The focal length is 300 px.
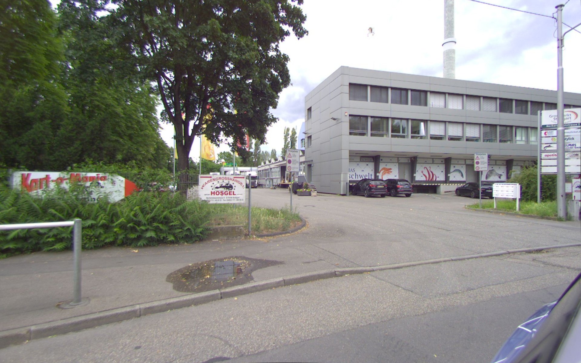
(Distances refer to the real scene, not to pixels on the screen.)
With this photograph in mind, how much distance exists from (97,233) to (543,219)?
16.5 m

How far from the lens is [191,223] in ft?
23.2

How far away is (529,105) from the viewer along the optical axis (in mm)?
36805

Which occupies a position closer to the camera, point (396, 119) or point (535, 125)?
point (396, 119)

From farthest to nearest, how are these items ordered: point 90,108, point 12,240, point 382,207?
point 90,108, point 382,207, point 12,240

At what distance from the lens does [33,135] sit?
6.31 m

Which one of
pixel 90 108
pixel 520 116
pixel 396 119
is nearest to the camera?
pixel 90 108

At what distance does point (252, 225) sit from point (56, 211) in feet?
15.4

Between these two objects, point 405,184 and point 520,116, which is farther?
point 520,116

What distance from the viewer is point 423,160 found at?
35845 mm

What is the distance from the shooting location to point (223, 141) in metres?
9.67

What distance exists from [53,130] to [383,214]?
13.1 metres

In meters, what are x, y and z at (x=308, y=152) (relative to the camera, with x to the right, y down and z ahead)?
(2.84, -3.22, 39.74)

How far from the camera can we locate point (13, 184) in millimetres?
6060

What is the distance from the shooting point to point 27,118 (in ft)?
21.6

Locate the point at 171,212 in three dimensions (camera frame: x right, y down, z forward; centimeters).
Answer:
(-265, 75, 690)

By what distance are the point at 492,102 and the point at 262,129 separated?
36.2 m

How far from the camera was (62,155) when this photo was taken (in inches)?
268

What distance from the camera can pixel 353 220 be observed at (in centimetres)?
1266

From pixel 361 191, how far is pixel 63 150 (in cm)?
2527

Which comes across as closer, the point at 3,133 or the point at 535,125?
the point at 3,133

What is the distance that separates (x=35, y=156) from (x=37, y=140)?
36 cm

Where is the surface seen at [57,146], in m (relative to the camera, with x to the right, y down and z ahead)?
(-5.37, -0.71, 7.04)
